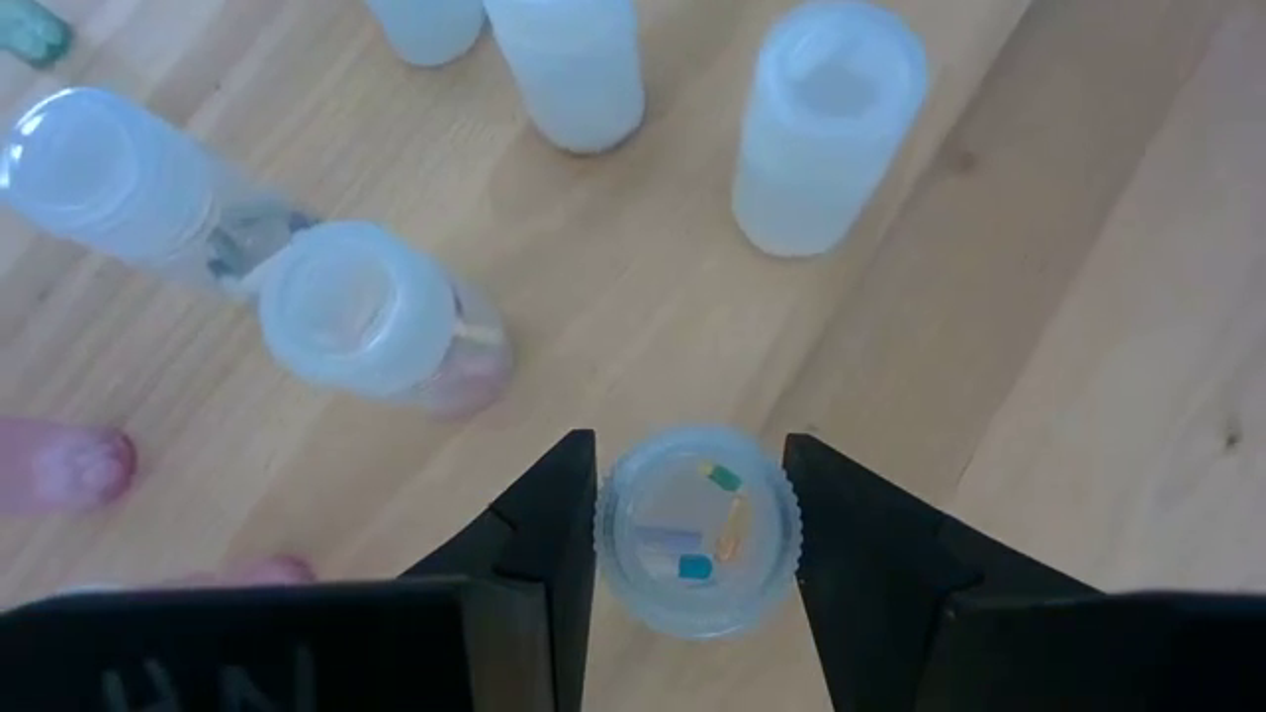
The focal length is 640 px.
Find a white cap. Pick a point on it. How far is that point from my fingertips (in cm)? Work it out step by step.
Where the fingertips would meet: at (698, 473), depth ≈ 11.0 cm
White cap: at (359, 305), depth ≈ 12.2 cm
Ahead = object depth − fingertip depth = 12.2 − 11.0 = 1.2 cm
Right of the fingertips ≈ -6.4 cm
Down from the fingertips ≈ -3.0 cm
Straight-line distance = √(ahead² + right² + down²) = √(1.2² + (-6.4)² + (-3.0)²) = 7.2 cm
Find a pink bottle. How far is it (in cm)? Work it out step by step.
Position in the image: (68, 463)
Edge pixels: (68, 426), (68, 509)
Size in the image = 509 − 426 = 83 px
True size ≈ 2.2 cm
Depth = focal length × true size / size in the image = 640 × 2.2 / 83 = 17.0 cm
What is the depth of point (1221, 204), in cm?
21.5
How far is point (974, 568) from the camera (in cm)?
6.2
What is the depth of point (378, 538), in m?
0.171
